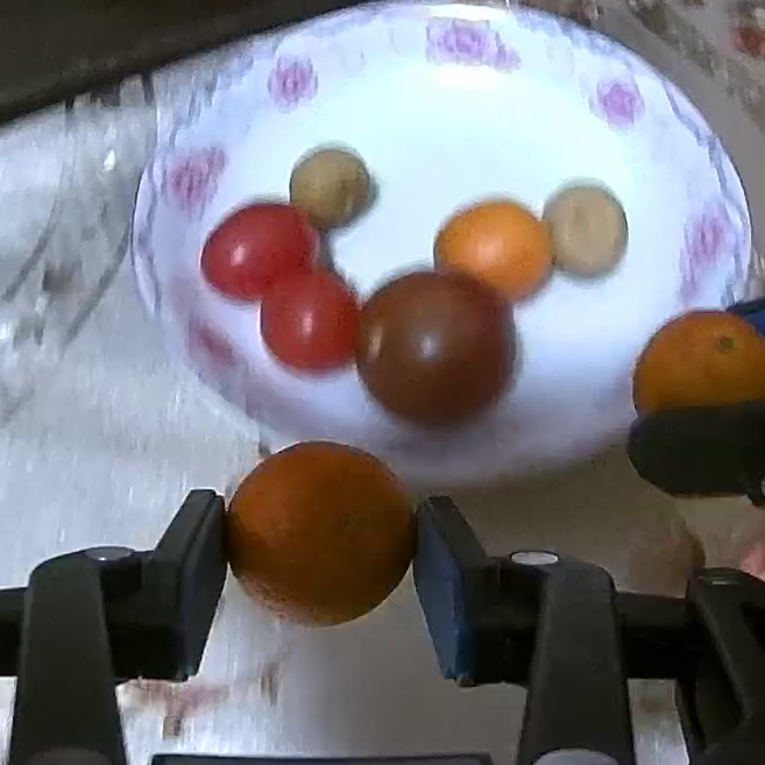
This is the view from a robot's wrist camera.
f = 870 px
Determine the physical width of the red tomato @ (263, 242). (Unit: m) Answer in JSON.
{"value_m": 0.023}
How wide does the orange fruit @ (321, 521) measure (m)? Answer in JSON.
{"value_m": 0.033}
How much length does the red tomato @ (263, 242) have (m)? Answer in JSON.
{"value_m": 0.033}
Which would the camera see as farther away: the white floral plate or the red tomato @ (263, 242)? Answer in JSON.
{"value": "white floral plate"}
